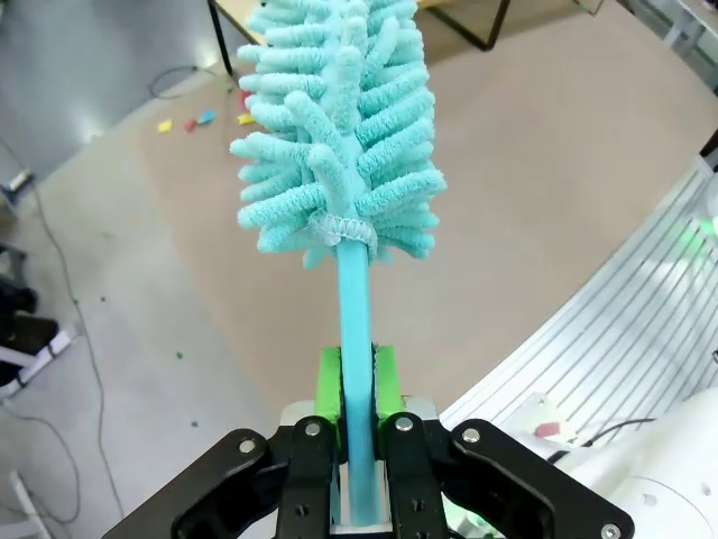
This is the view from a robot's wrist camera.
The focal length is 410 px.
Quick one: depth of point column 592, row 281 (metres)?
0.655 metres

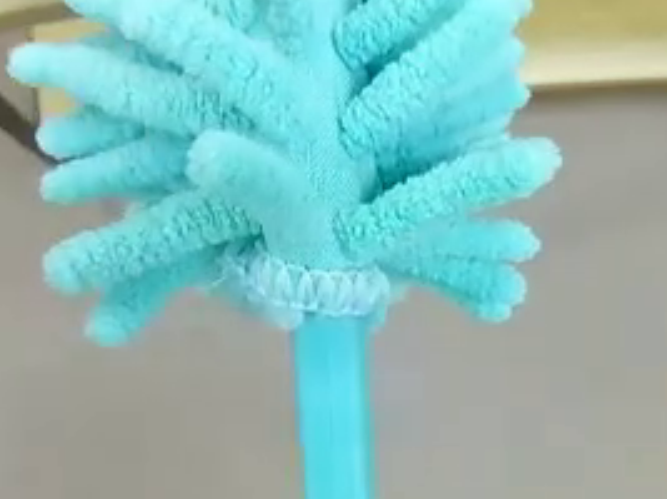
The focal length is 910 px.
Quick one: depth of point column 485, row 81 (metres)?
0.113 metres

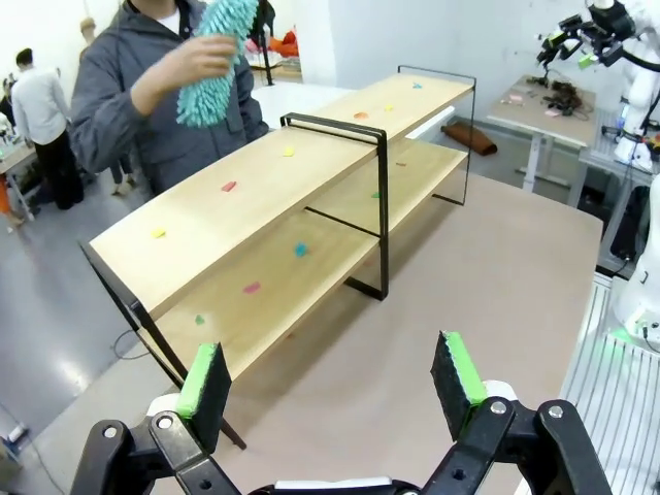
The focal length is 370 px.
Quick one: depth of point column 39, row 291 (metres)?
2.086 metres

